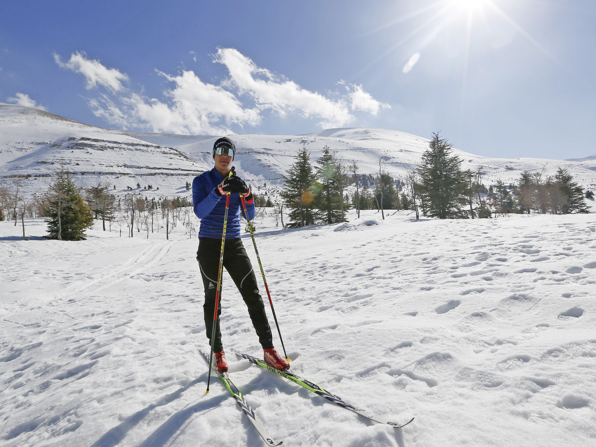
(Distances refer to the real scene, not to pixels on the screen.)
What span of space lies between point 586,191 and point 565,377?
336 feet

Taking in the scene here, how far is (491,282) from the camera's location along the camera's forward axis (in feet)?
15.8

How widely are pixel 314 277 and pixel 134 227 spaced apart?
211 feet

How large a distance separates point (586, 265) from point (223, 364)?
236 inches

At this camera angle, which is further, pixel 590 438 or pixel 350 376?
pixel 350 376

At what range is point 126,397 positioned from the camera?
8.96 ft

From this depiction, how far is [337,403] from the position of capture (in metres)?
2.33

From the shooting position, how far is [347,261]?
28.3ft

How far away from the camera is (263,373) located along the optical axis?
3062 millimetres

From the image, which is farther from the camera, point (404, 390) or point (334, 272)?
point (334, 272)

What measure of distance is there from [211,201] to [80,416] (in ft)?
7.14

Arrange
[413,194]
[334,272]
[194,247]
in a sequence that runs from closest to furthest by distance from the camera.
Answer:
1. [334,272]
2. [194,247]
3. [413,194]

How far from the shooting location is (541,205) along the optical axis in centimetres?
3770

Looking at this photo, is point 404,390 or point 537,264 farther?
point 537,264

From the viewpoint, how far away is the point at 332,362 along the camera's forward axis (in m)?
3.05

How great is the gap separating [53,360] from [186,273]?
6.40m

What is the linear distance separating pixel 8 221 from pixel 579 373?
5542cm

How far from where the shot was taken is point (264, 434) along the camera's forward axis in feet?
6.81

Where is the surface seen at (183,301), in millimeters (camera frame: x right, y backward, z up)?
(-2624, -6530, -1768)

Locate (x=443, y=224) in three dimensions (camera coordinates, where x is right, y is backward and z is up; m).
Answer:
(6.69, -13.12, -0.02)

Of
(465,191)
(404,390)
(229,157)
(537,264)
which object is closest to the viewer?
(404,390)

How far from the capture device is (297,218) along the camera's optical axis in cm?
3010

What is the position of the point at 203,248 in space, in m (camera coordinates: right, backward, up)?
(-1.05, -3.14, -0.27)
